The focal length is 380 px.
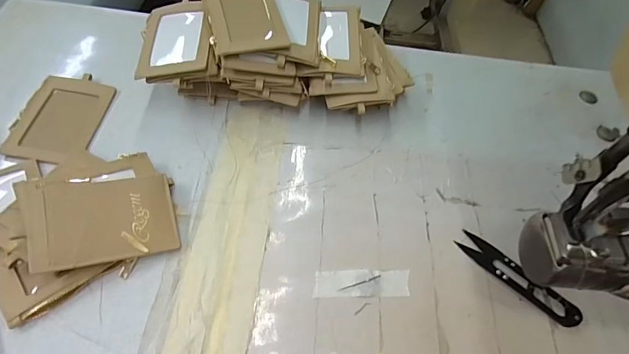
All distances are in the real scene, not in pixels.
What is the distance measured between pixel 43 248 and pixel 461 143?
1.359 ft

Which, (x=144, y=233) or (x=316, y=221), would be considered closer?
(x=144, y=233)

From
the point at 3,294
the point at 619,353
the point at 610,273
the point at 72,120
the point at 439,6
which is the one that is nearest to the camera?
the point at 610,273

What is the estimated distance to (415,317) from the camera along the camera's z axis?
1.073ft

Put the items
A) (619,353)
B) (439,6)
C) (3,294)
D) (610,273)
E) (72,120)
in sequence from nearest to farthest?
(610,273) → (3,294) → (619,353) → (72,120) → (439,6)

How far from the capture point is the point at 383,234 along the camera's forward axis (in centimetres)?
36.6

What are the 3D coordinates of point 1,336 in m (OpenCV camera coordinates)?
(-0.239, 0.122, 0.283)

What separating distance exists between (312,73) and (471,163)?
7.70 inches

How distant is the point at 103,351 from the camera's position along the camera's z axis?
286mm

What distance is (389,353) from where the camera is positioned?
310 millimetres

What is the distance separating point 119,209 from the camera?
0.326 m

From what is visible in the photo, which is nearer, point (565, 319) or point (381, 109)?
point (565, 319)

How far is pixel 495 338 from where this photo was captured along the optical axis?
0.325 meters

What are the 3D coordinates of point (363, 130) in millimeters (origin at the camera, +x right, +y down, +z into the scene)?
(57, -53, 444)

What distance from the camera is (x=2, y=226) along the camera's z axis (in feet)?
1.014

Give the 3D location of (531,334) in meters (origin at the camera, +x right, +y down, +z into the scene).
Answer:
(0.191, 0.138, 0.330)

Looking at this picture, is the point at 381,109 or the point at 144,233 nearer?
the point at 144,233

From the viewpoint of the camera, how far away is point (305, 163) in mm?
404

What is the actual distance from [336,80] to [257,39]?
90 millimetres

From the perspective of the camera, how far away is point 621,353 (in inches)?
12.89

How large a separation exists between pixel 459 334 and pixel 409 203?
129mm

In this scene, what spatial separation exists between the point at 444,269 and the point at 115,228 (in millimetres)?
294

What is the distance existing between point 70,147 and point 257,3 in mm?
242
